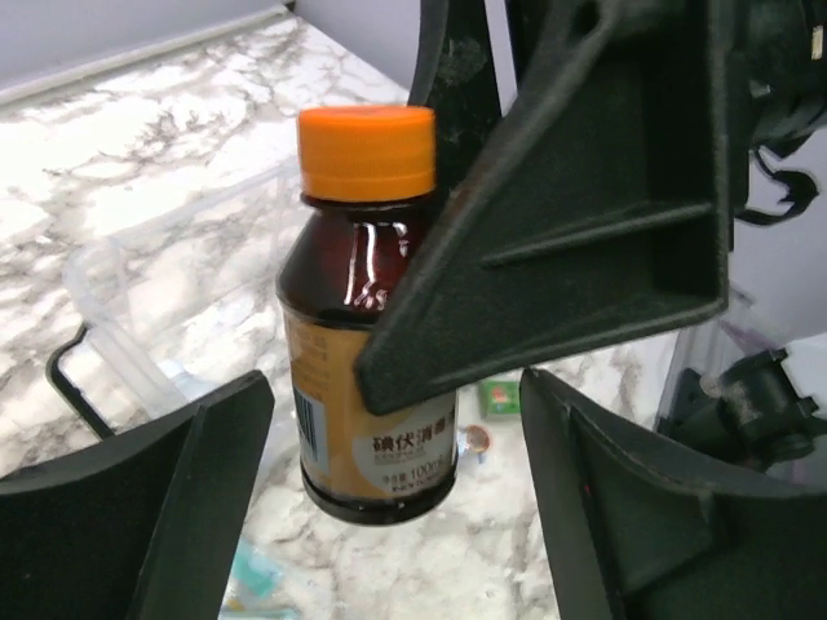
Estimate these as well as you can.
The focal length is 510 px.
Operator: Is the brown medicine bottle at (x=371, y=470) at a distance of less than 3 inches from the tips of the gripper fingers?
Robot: Yep.
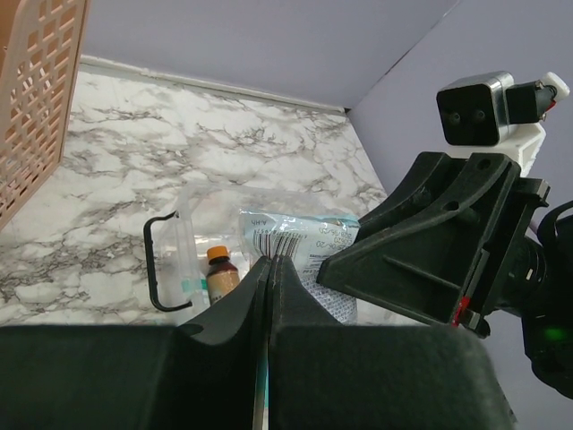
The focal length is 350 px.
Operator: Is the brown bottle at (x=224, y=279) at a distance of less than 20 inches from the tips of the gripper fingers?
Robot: Yep.
